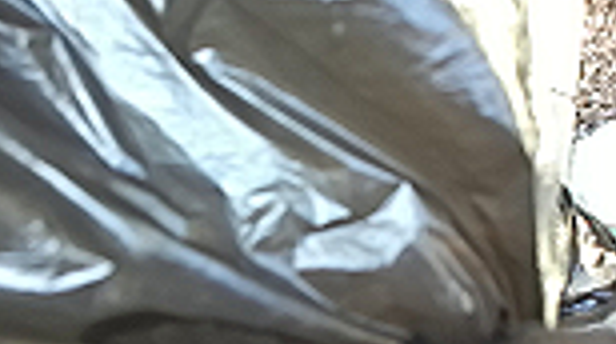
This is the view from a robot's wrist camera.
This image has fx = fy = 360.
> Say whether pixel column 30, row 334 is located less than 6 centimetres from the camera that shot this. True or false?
False.
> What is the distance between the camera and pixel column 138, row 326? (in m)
0.125 metres.
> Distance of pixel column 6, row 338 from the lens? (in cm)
11.2 centimetres.
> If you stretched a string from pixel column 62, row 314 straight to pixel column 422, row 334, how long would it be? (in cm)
13.2 centimetres.
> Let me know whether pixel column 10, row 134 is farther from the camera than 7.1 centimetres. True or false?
True.
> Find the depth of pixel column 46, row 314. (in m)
0.117 metres.
